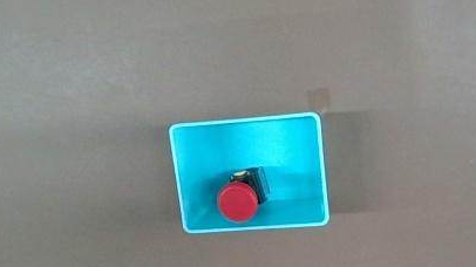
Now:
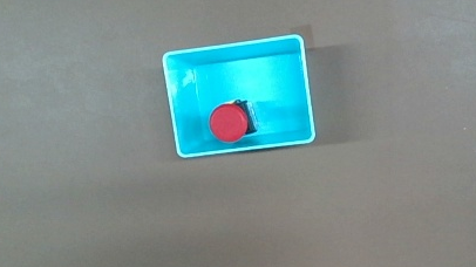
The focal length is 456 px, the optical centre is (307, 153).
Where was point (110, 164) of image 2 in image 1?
[114, 222]
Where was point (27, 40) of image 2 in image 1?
[29, 91]
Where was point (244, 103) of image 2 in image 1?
[254, 174]
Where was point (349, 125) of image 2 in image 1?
[366, 195]
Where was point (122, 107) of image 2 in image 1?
[127, 164]
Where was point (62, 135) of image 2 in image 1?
[65, 190]
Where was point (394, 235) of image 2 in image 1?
out of view
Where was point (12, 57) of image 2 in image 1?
[13, 108]
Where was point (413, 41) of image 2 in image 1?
[438, 110]
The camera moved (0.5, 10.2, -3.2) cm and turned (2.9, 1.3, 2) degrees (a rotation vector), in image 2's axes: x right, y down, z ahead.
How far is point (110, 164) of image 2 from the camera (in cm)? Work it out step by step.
Same point in image 1: (114, 222)
Lens distortion: small
Corrected for the turn = (114, 222) rotated by (-2.9, -1.3, -2) degrees = (103, 254)
Disparity in y = 254 - 164 = 90 px
Pixels from centre = 254 - 153 = 101 px
Depth = (focal length * move down - pixels from centre * move ahead) / disparity = (456 * 10.2 - 101 * (-3.2)) / 90 = (4651.2 - (-323.2)) / 90 = 4974.4 / 90 = 55.3 cm
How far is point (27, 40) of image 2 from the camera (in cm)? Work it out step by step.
Same point in image 1: (29, 91)
Lens distortion: small
Corrected for the turn = (29, 91) rotated by (-2.9, -1.3, -2) degrees = (14, 124)
Disparity in y = 124 - 40 = 84 px
Pixels from centre = 124 - 153 = -29 px
Depth = (focal length * move down - pixels from centre * move ahead) / disparity = (456 * 10.2 - (-29) * (-3.2)) / 84 = (4651.2 - 92.8) / 84 = 4558.4 / 84 = 54.3 cm
